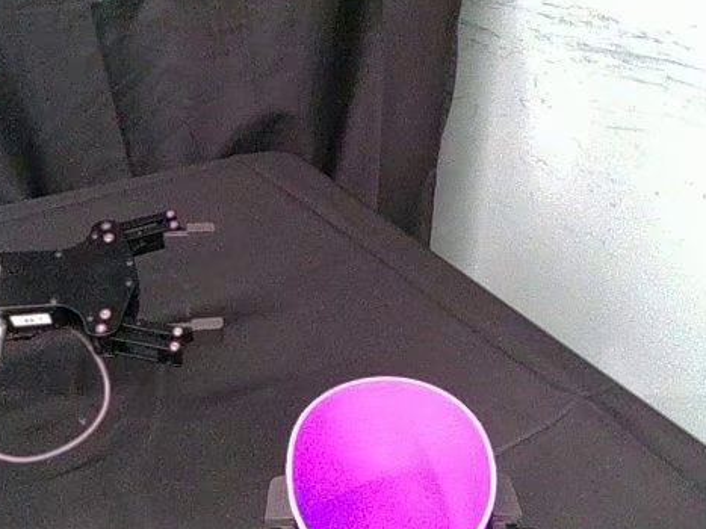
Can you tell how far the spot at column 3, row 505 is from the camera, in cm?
I'd estimate 36.0 centimetres.
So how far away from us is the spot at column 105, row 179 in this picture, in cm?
Maybe 81.1 centimetres.
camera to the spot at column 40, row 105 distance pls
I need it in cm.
The spot at column 40, row 105 sits about 72.6 centimetres away.
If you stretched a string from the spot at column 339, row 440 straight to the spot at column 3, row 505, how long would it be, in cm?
Somewhere around 29.6 centimetres.
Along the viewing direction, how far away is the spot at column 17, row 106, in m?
Somewhere near 0.713 metres.
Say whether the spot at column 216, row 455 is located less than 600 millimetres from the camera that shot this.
Yes
